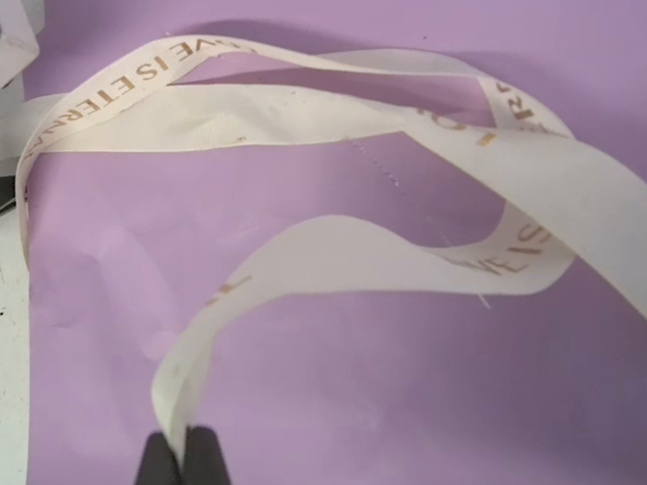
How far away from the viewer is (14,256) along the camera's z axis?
0.797ft

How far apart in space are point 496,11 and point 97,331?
18.6cm

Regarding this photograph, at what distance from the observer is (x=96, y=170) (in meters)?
0.206

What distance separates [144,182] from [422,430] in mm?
128

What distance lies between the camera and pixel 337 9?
0.611ft

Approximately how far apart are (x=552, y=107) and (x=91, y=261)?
0.578ft

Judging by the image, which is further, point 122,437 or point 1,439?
point 1,439

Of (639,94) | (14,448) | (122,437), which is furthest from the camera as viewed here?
(14,448)

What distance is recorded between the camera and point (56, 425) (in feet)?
0.708

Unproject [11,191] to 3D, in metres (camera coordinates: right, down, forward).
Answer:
(-0.136, -0.019, 0.199)

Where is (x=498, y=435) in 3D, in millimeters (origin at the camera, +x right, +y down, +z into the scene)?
(47, 52, 182)

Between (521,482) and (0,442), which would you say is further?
(0,442)

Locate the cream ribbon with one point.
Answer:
(244,118)

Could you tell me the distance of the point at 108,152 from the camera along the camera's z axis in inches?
8.04

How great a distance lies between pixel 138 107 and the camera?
0.193 m

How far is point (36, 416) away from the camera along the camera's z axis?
21.8 cm

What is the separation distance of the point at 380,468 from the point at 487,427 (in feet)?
0.113

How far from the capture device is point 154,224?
20.3cm
